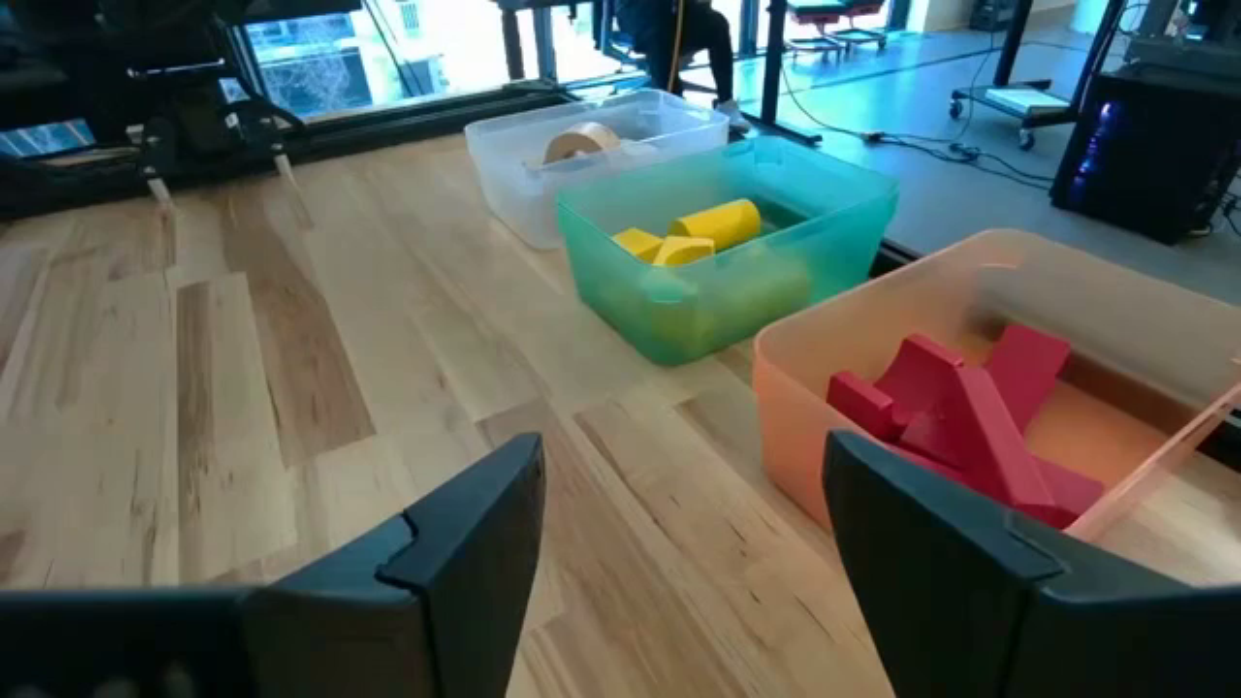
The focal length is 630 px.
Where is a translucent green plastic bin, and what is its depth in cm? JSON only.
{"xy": [695, 307], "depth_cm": 32.6}
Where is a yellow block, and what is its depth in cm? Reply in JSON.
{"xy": [726, 223], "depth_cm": 43.2}
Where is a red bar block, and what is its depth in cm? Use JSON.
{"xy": [1028, 359], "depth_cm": 31.0}
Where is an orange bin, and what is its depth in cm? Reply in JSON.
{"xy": [1148, 386], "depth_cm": 29.5}
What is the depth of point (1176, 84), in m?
2.05
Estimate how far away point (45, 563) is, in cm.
25.8
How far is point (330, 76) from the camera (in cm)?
324.9
